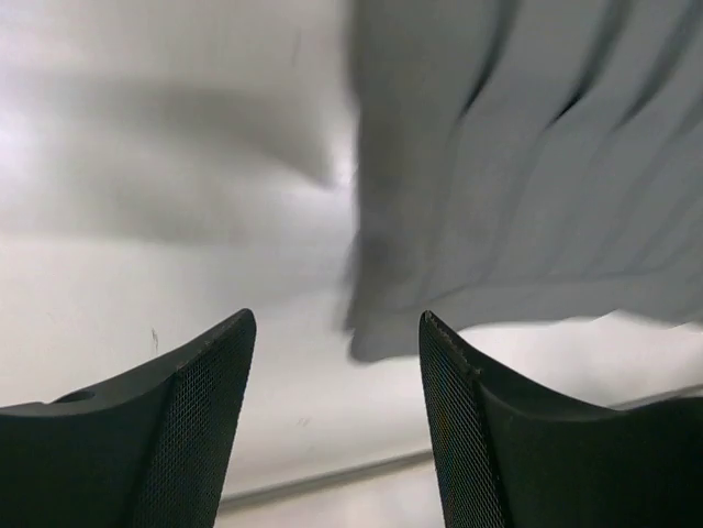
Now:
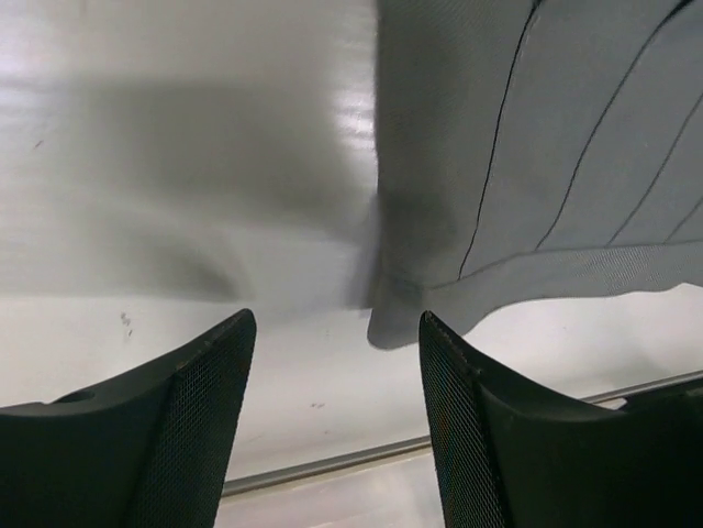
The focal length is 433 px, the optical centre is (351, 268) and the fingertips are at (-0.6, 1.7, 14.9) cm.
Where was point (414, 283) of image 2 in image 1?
[385, 305]
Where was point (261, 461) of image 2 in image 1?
[251, 479]
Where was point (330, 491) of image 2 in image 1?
[313, 509]
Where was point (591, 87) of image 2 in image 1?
[510, 161]
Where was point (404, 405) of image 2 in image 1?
[378, 424]
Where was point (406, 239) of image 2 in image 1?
[377, 269]
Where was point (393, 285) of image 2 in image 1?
[369, 308]
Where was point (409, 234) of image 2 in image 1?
[380, 266]
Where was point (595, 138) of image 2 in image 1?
[517, 196]
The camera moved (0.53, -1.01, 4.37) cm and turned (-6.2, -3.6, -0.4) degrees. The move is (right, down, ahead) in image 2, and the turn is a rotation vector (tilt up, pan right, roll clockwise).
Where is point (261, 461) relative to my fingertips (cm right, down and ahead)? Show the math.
Match in image 1: (251, 479)
Lens distortion: small
With the camera's turn undone = (251, 479) rotated by (6.2, 3.6, 0.4) degrees = (282, 421)
Shift in y = 421 - 461 = -40 px
Pixels from centre = 421 - 268 = 153 px
Depth = (focal length * move down - pixels from centre * move ahead) / shift = (433 * (-1.01) - 153 * 4.37) / (-40) = (-437.33 - 668.61) / (-40) = -1105.94 / (-40) = 27.6 cm
Right of the camera = (x - centre x) * depth / focal length = (261 - 351) * 27.6 / 433 = -5.7 cm
Down from the camera = (y - centre y) * depth / focal length = (461 - 268) * 27.6 / 433 = 12.3 cm
Offset = (right, down, depth) - fingertips = (-5.7, 12.3, 27.6) - (-0.6, 1.7, 14.9) = (-5.1, 10.6, 12.7) cm
Between the fingers? no
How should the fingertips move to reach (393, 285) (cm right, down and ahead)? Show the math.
Match in image 1: (369, 308)
Lens distortion: small
With the camera's turn undone = (369, 308) rotated by (6.2, 3.6, 0.4) degrees = (396, 261)
Shift in y = 261 - 285 = -24 px
Pixels from centre = 261 - 268 = -7 px
Depth = (focal length * move down - pixels from centre * move ahead) / shift = (433 * (-1.01) - (-7) * 4.37) / (-24) = (-437.33 - (-30.59)) / (-24) = -406.74 / (-24) = 16.9 cm
Right of the camera = (x - centre x) * depth / focal length = (393 - 351) * 16.9 / 433 = 1.6 cm
Down from the camera = (y - centre y) * depth / focal length = (285 - 268) * 16.9 / 433 = 0.7 cm
Offset = (right, down, depth) - fingertips = (1.6, 0.7, 16.9) - (-0.6, 1.7, 14.9) = (2.2, -1.0, 2.0) cm
Between the fingers? no
